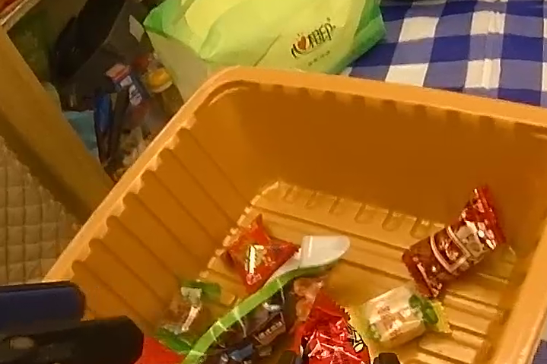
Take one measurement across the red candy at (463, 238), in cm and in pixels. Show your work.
Actual size ~ 5.0 cm
Endpoints: (414, 282), (495, 210)
Size in the image = sqrt((495 - 414)**2 + (282 - 210)**2) = 108 px
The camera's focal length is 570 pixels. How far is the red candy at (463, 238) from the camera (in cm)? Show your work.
Depth = focal length * actual size / size in the image = 570 * 5.0 / 108 = 26.4 cm
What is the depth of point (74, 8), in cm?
104.1
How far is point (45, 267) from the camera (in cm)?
81.8
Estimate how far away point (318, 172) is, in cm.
31.1
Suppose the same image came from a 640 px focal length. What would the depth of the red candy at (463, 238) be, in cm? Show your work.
Depth = focal length * actual size / size in the image = 640 * 5.0 / 108 = 29.6 cm
